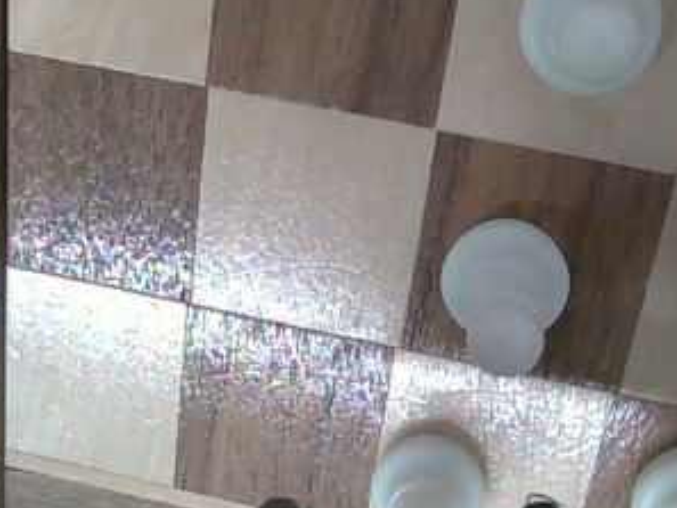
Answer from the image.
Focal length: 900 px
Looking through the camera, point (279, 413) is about 13 centimetres away.
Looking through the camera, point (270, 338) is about 13 centimetres away.
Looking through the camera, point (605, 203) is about 11 centimetres away.
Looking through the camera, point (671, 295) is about 11 centimetres away.
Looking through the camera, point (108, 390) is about 13 centimetres away.
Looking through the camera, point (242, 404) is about 13 centimetres away.
